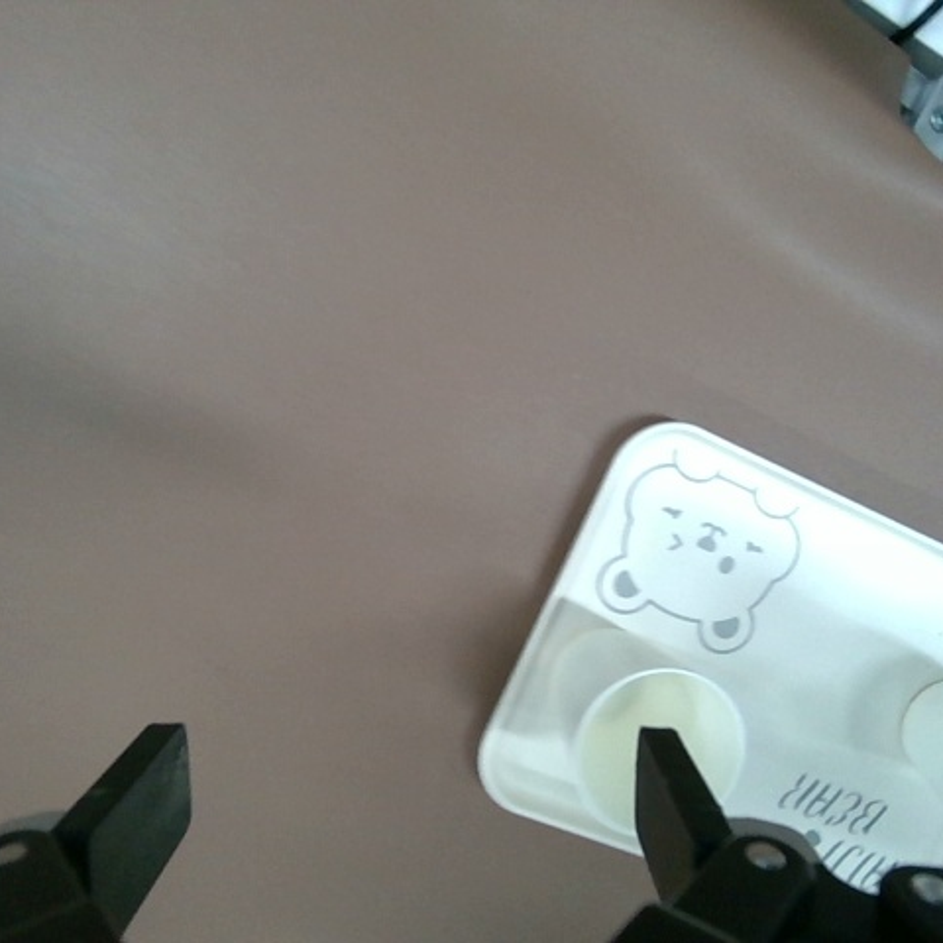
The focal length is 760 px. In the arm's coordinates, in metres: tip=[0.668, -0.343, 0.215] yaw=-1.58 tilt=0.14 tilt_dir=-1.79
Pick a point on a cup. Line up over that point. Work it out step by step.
Cup: at (617, 686)
Spot straight below the gripper: (380, 555)
Offset right in the image ≈ 0.093 m
Offset up in the image ≈ -0.041 m
Image right, in the arm's axes = (cos(yaw), sin(yaw)) = (cos(-1.58), sin(-1.58)) = (-0.009, -1.000)
Image up, in the arm's axes = (-sin(yaw), cos(yaw)) = (1.000, -0.009)
Move = offset right · image right + offset up · image up = 0.093 · (-0.009, -1.000) + (-0.041) · (1.000, -0.009) = (-0.042, -0.093) m
Target = tip + move = (0.668, -0.343) + (-0.042, -0.093) = (0.626, -0.436) m
Length of the move = √((-0.042)² + (-0.093)²) = 0.102 m
Already lined up (within 0.02 m)? 0.102 ≥ 0.02, so no
